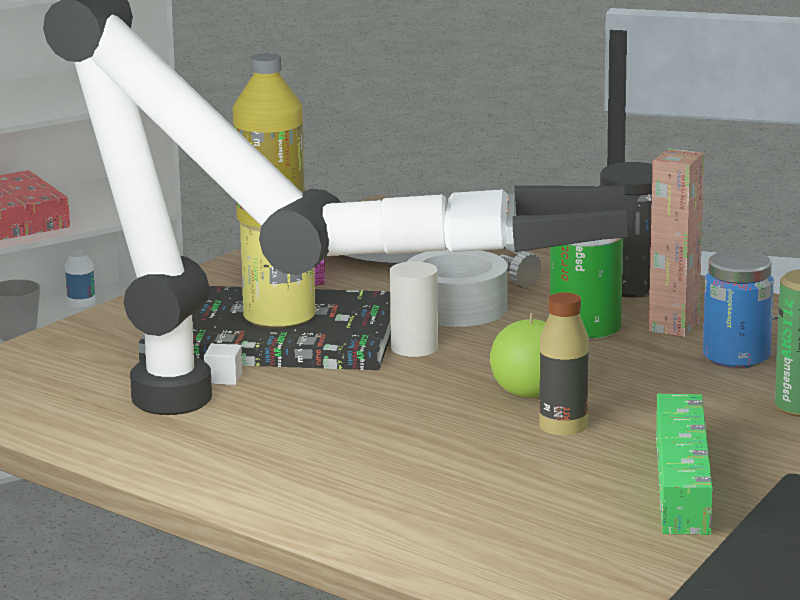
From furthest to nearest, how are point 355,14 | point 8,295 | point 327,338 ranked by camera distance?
1. point 355,14
2. point 8,295
3. point 327,338

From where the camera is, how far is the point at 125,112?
238.5 cm

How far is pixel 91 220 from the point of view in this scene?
172.27 inches

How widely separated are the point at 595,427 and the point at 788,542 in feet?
1.010

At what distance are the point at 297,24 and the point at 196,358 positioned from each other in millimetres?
4817

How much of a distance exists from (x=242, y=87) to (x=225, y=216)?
103.0 cm

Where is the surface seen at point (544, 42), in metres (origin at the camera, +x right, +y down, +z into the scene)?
(0.397, -0.707, 7.027)

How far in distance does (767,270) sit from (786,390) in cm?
14.8

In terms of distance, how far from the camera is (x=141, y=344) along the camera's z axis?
2.577 meters

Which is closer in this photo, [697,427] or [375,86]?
[697,427]

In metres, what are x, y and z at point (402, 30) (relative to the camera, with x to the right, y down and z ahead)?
(0.007, -0.755, 7.165)

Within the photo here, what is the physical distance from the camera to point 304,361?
2562 millimetres

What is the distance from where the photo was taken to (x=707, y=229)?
556.4 centimetres

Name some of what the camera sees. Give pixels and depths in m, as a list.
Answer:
- bolt (523, 269): 2.756 m

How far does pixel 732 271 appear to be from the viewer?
251.0 cm

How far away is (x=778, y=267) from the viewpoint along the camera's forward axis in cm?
400.7

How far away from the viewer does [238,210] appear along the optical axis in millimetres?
2582

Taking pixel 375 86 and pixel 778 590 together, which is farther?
pixel 375 86
